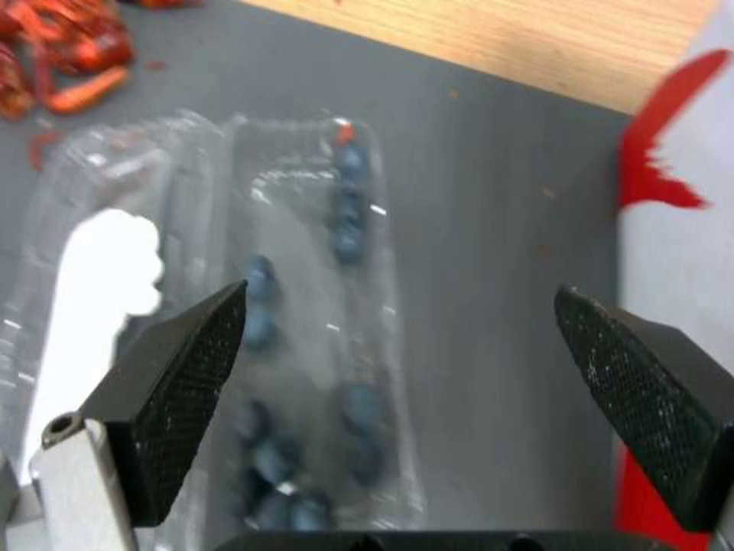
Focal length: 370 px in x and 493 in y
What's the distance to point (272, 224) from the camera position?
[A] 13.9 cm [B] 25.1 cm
[B] 25.1 cm
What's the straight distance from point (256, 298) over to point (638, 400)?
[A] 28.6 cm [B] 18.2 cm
[B] 18.2 cm
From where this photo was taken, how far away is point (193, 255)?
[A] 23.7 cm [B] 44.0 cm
[A] 23.7 cm
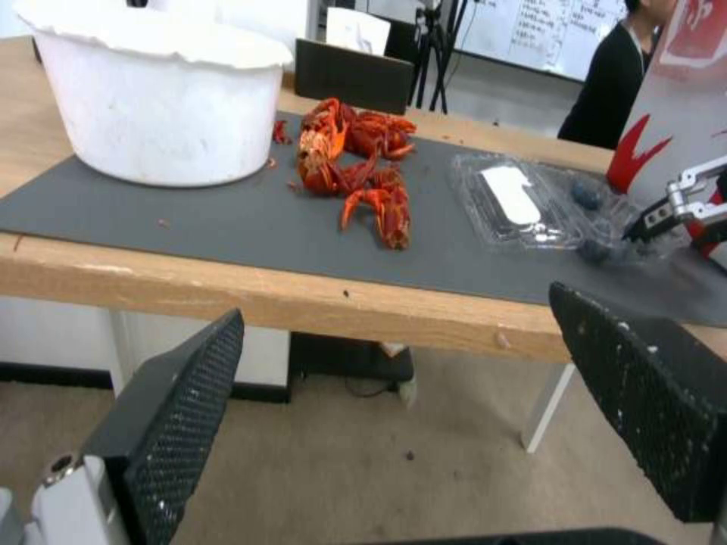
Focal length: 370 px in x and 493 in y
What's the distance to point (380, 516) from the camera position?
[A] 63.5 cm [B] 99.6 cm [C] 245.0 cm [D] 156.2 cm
[B] 99.6 cm
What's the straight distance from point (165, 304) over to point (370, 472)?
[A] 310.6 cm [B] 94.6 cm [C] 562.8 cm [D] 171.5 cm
[B] 94.6 cm
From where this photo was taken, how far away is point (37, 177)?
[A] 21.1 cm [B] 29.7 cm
[B] 29.7 cm
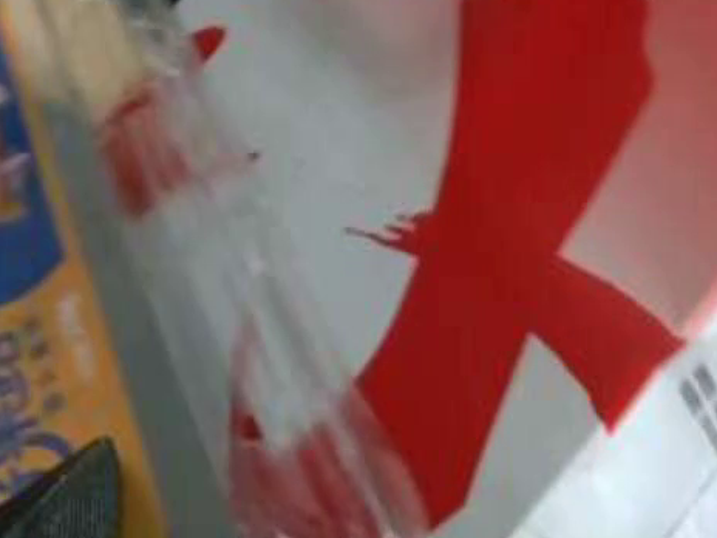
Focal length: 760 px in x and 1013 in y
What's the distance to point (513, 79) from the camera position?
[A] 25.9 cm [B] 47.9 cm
[A] 25.9 cm
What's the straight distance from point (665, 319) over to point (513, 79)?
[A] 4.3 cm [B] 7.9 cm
[B] 7.9 cm
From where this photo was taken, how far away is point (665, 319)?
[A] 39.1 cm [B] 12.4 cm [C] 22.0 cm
[C] 22.0 cm
